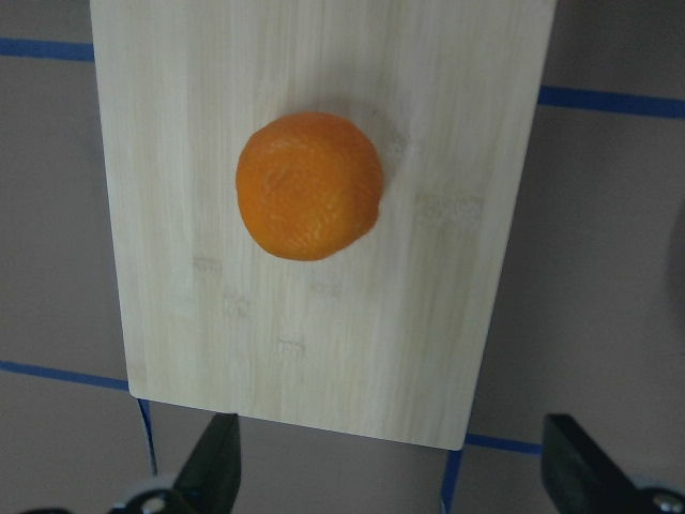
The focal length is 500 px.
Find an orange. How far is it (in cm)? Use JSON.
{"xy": [310, 174], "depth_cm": 20.3}
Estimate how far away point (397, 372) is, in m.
0.288
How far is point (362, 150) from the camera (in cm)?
21.9
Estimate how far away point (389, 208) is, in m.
0.251
